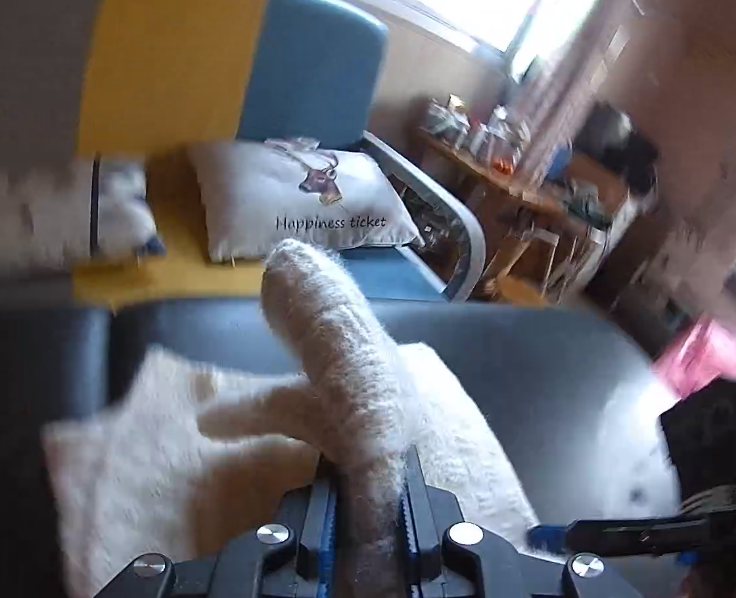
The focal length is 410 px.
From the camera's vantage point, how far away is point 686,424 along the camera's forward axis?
0.634 ft

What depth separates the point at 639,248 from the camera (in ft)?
7.799

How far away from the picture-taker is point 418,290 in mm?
909

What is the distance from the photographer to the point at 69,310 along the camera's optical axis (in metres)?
0.291

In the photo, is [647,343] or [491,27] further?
[647,343]

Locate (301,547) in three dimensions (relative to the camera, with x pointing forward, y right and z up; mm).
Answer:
(73, -14, -52)

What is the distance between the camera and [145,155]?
2.577ft

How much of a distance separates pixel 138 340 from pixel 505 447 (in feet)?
1.159

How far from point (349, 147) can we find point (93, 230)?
74.6cm

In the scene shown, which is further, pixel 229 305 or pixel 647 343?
pixel 647 343

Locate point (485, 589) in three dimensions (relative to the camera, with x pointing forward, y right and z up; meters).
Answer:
(0.056, 0.021, -0.051)

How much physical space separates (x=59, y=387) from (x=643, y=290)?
2.922m

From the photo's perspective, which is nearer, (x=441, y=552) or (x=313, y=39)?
(x=441, y=552)

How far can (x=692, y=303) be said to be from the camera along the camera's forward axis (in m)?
2.065

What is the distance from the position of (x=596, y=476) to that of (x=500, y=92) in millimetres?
1733

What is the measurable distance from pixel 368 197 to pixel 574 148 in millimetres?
1841

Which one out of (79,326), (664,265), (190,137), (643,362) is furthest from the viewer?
(664,265)

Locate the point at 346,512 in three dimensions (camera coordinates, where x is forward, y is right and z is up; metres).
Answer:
(0.098, -0.006, -0.057)

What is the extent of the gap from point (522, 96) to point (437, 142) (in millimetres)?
563

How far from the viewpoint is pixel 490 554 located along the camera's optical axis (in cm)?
6.6

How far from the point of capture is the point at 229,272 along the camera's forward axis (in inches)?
28.01

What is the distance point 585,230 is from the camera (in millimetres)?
1694

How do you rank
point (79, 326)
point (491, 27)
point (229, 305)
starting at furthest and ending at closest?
point (491, 27)
point (229, 305)
point (79, 326)
